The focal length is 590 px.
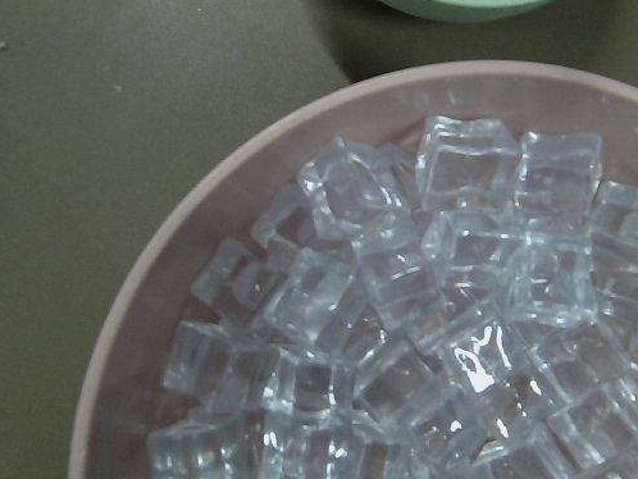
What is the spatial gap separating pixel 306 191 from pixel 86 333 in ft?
0.394

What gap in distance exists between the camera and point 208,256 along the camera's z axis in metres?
0.163

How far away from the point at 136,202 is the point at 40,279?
0.047 metres

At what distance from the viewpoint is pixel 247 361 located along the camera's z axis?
0.587 ft

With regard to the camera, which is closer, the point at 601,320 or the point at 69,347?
the point at 601,320

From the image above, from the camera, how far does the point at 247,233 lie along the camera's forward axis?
0.173m

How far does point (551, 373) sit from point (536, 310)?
0.073 feet

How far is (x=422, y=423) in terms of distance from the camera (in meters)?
0.189

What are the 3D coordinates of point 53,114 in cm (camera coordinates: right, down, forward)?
(-10.7, -5.0, 23.9)

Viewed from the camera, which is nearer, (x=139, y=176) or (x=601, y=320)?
(x=601, y=320)

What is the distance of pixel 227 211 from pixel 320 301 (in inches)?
1.65

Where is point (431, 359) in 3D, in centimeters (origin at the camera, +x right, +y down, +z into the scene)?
(3.5, 3.8, 18.8)

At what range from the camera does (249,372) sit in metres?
0.179

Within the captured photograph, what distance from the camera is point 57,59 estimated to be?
240mm

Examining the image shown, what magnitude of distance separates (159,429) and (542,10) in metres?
0.220

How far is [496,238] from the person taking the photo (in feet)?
0.583

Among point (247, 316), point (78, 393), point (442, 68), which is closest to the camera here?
point (442, 68)

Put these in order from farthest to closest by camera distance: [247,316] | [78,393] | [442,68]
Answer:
1. [78,393]
2. [247,316]
3. [442,68]

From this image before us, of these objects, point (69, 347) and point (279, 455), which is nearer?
point (279, 455)

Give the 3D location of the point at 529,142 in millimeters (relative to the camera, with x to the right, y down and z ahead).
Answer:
(62, -29, 172)

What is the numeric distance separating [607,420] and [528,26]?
16.0 centimetres

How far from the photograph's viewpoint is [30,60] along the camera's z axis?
0.240 meters

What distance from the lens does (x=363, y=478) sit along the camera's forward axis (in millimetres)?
187
